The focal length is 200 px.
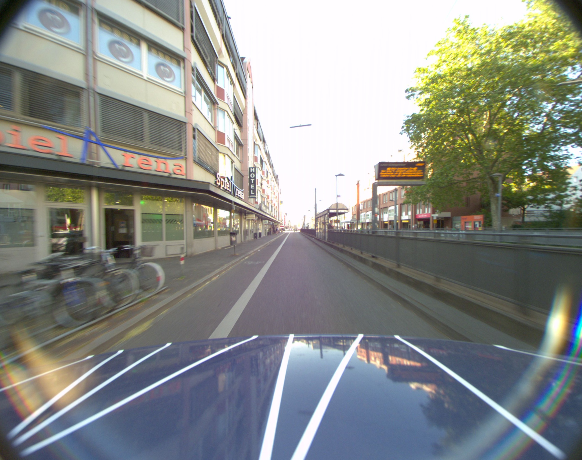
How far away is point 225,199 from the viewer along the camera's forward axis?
1195 cm

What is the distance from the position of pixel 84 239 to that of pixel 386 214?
52505mm

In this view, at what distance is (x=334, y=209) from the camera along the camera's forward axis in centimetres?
1590

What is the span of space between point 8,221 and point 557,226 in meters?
35.4

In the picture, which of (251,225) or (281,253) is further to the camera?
(251,225)

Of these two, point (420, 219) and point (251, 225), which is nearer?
point (251, 225)

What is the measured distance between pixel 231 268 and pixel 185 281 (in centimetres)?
243

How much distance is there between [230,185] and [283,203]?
57701mm

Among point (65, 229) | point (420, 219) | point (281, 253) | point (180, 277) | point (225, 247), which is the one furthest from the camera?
point (420, 219)

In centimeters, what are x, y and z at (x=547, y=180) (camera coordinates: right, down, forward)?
(2187, -442, 1750)

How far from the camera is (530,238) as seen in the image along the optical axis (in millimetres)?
11605

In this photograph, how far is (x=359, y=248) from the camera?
8276 millimetres

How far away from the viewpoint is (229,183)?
41.3 feet

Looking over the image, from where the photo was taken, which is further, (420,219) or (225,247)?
(420,219)

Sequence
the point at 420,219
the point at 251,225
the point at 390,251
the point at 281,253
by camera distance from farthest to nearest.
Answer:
the point at 420,219 > the point at 251,225 > the point at 281,253 > the point at 390,251

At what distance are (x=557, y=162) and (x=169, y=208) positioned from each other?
30.0 meters

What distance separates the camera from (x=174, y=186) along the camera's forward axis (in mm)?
8466

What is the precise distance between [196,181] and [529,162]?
2768 centimetres

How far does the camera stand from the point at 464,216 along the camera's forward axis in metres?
30.9

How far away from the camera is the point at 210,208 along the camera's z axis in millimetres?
13182

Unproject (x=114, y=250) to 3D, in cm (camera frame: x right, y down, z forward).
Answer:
(-824, 85, 946)

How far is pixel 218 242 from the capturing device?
45.9 feet

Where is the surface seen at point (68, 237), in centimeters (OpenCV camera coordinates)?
(-926, 21, 846)
